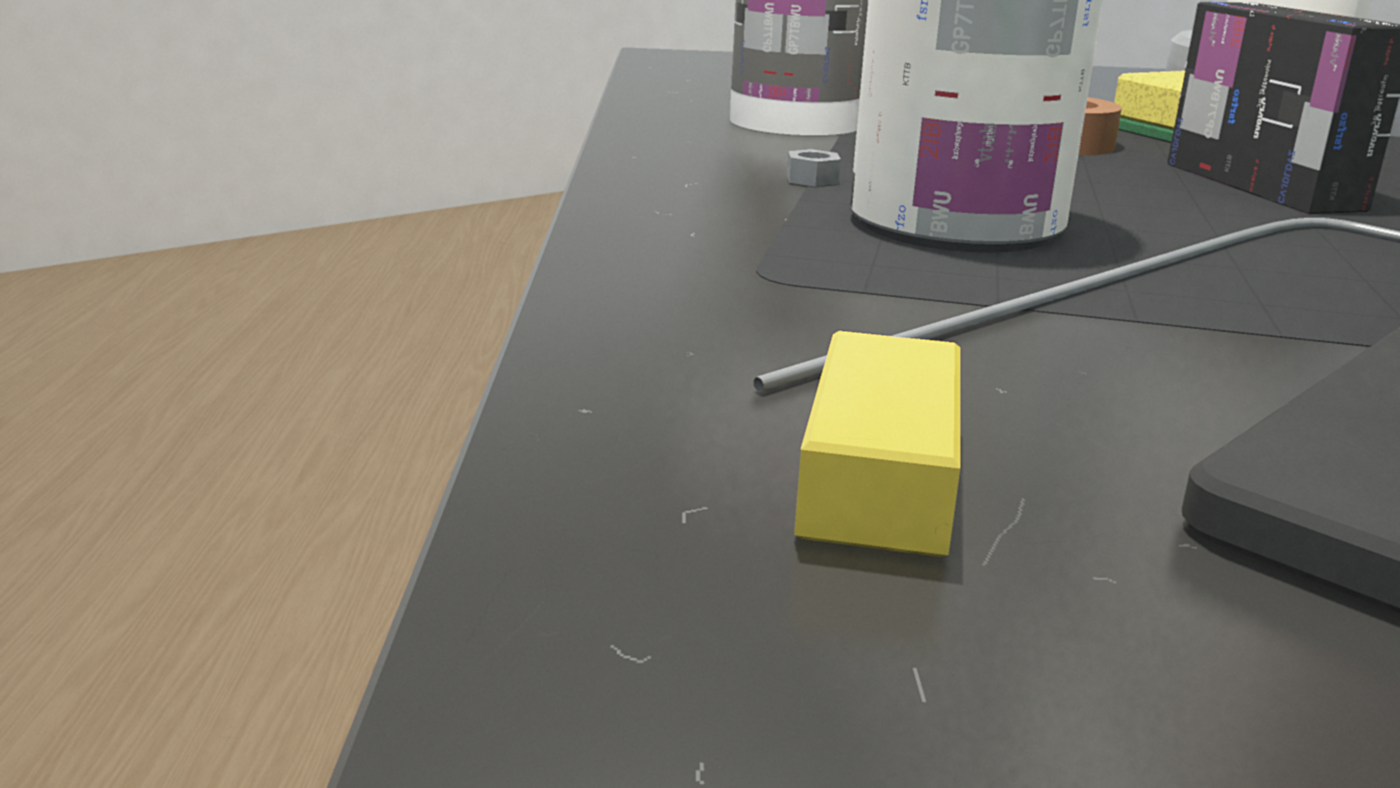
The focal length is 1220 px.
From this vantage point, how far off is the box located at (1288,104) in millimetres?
466
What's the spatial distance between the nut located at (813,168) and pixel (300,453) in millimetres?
1810
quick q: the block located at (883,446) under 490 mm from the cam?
Yep
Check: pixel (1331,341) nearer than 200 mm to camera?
Nope
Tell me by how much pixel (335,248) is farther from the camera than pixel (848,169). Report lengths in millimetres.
2741
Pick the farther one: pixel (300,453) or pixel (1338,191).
pixel (300,453)
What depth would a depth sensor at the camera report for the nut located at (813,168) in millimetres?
467
